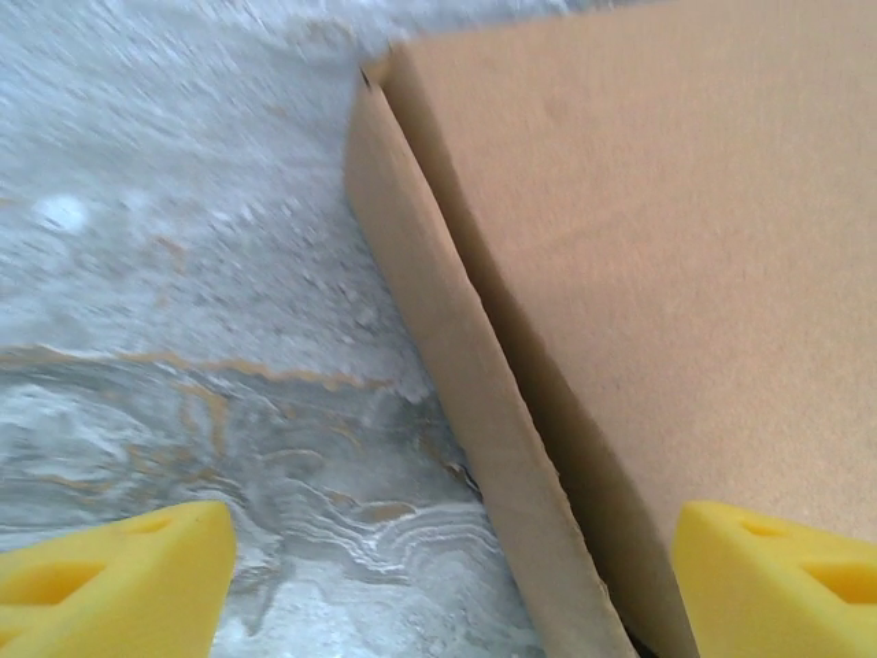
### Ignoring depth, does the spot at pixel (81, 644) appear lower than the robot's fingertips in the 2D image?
Yes

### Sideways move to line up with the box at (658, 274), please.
Right: 4.8 cm

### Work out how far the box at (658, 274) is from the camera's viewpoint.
12.5 cm

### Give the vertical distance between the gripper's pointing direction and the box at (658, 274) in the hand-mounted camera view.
Up: 2.9 cm

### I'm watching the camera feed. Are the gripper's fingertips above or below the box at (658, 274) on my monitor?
Below

